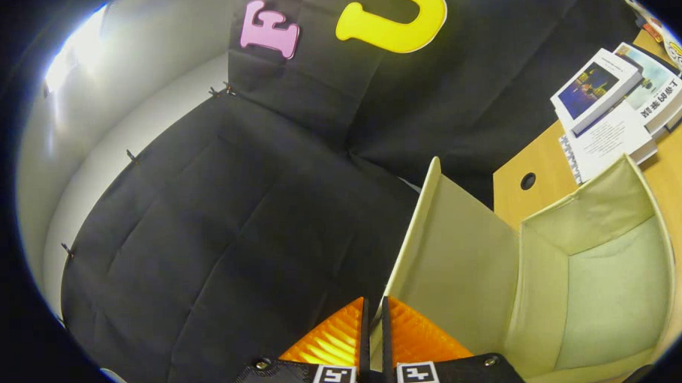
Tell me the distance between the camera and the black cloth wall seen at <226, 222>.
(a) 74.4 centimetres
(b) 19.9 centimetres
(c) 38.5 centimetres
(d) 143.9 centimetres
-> a
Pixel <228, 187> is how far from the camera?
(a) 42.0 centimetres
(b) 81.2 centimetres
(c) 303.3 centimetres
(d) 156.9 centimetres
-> b
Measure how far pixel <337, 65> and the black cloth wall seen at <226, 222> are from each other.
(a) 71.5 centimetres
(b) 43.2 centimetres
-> a
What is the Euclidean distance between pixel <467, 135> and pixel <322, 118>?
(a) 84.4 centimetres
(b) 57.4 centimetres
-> b
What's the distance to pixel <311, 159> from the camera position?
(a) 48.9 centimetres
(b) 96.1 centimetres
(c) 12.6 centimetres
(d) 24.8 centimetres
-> b
